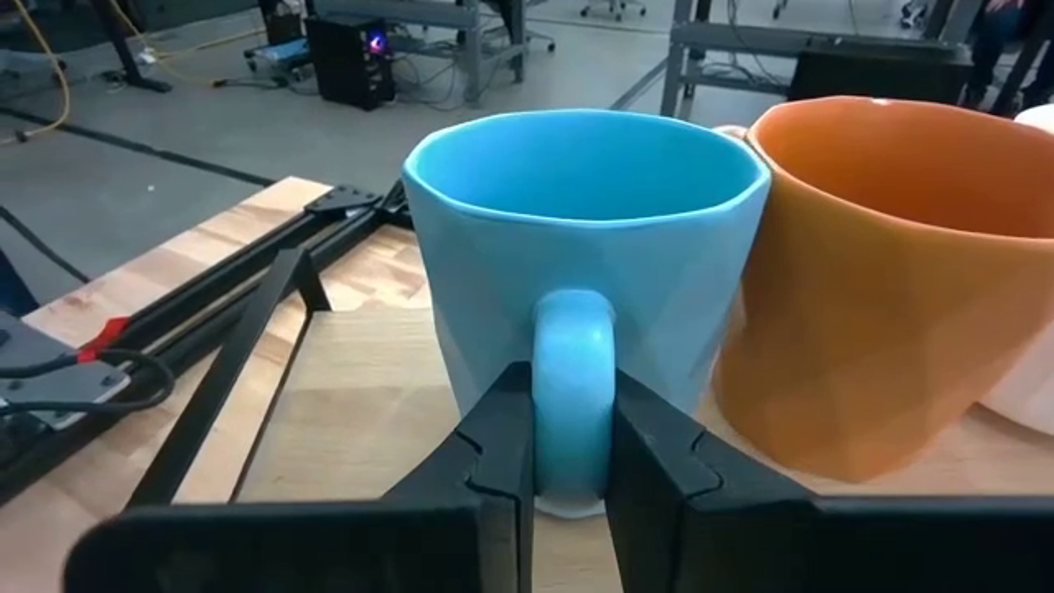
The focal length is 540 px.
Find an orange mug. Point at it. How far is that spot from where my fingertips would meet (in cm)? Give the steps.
Where the fingertips would meet: at (576, 386), depth ≈ 10.9 cm
Orange mug: at (872, 282), depth ≈ 12.1 cm
Forward = object depth - fingertip depth = 12.1 - 10.9 = 1.2 cm
Right of the fingertips ≈ 6.9 cm
Down from the fingertips ≈ -2.1 cm
Total distance = sqrt(forward^2 + right^2 + down^2) = sqrt(1.2^2 + 6.9^2 + (-2.1)^2) = 7.3 cm
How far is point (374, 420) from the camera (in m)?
0.194
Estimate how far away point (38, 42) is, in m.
3.807
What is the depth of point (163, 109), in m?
3.454
